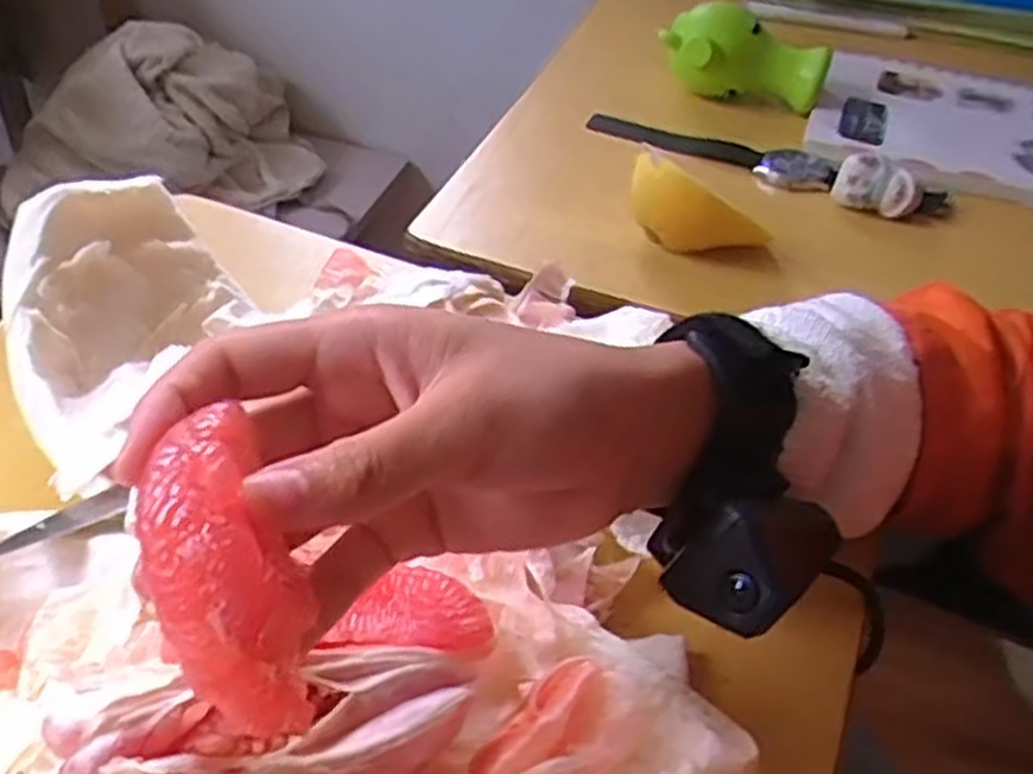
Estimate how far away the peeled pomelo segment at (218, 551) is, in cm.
19.5
